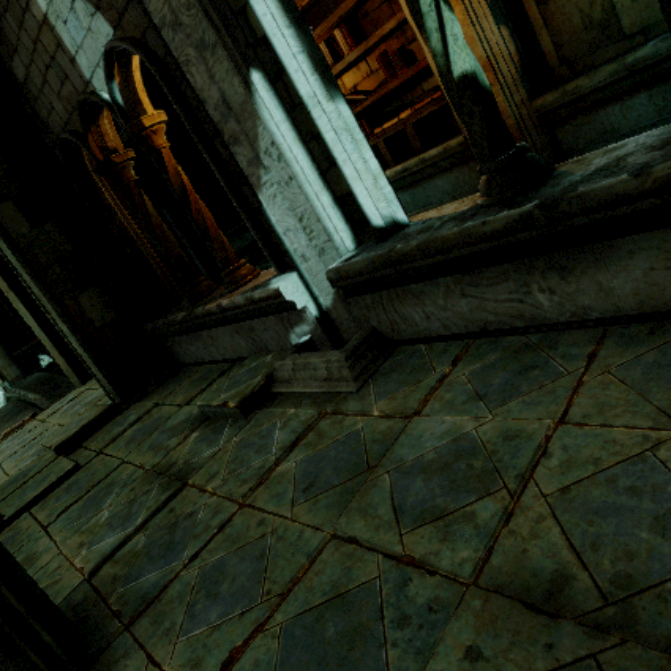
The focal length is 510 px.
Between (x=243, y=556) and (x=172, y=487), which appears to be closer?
(x=243, y=556)

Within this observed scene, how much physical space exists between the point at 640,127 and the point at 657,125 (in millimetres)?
160

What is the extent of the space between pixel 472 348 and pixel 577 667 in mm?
1967

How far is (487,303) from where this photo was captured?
3043 millimetres

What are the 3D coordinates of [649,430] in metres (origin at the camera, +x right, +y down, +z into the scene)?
(1.17, 0.34, 1.97)

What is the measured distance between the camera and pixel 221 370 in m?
5.70

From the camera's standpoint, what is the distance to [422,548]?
6.70 ft

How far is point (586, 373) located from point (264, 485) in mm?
1876

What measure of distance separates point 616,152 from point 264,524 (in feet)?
8.49

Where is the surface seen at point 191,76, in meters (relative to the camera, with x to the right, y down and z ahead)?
(-1.07, -1.94, 3.58)

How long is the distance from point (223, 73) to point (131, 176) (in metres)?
2.55

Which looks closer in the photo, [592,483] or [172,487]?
[592,483]

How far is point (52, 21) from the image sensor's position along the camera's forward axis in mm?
4470

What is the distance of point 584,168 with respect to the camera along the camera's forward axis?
2.47 meters

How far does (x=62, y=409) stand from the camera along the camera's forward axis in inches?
350

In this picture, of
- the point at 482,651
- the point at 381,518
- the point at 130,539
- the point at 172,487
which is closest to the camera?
the point at 482,651

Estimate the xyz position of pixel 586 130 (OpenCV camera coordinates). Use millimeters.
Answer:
(2709, -2238, 5393)

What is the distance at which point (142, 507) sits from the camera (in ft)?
12.0

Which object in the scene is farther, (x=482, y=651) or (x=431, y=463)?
(x=431, y=463)

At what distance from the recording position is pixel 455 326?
3.31m

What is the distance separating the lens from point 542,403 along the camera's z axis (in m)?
2.42

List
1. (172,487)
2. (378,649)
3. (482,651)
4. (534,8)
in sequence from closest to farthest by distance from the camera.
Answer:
1. (482,651)
2. (378,649)
3. (172,487)
4. (534,8)

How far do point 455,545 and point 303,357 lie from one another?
2266 mm
